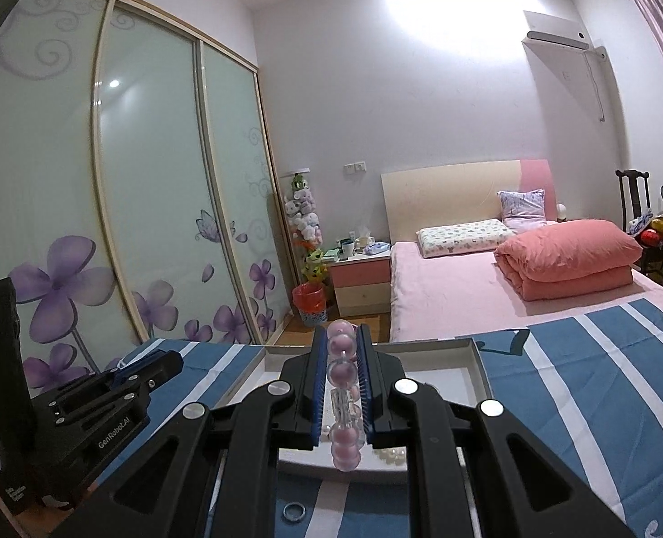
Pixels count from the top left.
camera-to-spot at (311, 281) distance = 2.25 m
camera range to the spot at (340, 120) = 2.05 m
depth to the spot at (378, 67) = 1.83 m
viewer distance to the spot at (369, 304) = 2.08 m
